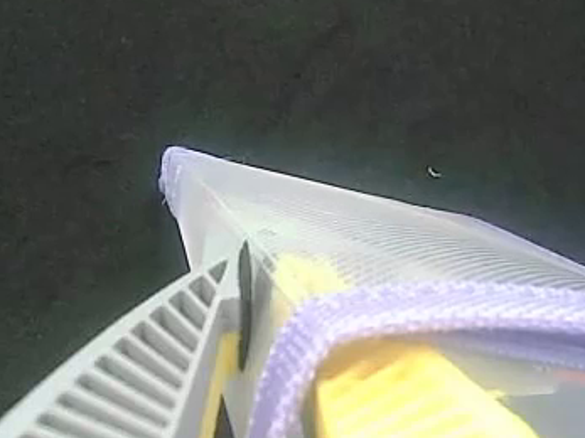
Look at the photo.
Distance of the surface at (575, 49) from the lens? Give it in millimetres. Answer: 363 millimetres.
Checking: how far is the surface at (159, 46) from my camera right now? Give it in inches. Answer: 13.2 inches.
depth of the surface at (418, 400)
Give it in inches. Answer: 3.9 inches.
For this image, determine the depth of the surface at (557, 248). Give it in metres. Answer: 0.326 metres.
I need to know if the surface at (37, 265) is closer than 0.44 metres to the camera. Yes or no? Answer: Yes.
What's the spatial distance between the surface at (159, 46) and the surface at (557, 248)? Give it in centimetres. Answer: 19.4 centimetres.
